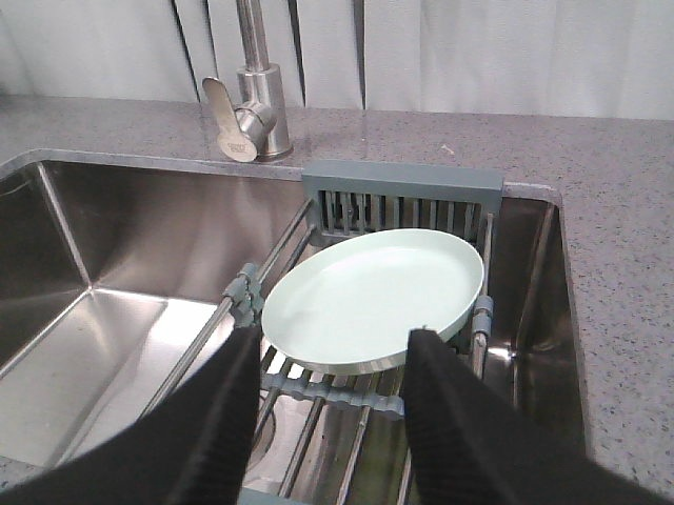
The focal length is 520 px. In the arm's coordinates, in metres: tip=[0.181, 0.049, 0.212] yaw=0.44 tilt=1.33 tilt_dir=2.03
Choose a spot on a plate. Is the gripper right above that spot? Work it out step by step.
Plate: at (369, 289)
Going straight down, the gripper lands: below the picture
Error right in the picture ≈ 0.020 m
Error up in the picture ≈ 0.264 m
Picture right, in the arm's axes = (cos(yaw), sin(yaw)) = (cos(0.44), sin(0.44)) = (0.905, 0.426)
Picture up, in the arm's axes = (-sin(yaw), cos(yaw)) = (-0.426, 0.905)
Move = error right * picture right + error up * picture up = 0.020 * (0.905, 0.426) + 0.264 * (-0.426, 0.905) = (-0.094, 0.247) m
Target = tip + move = (0.181, 0.049) + (-0.094, 0.247) = (0.087, 0.296) m
Length of the move = sqrt((-0.094)^2 + 0.247^2) = 0.264 m
Lined up (within 0.02 m)? 0.264 >= 0.02, so no
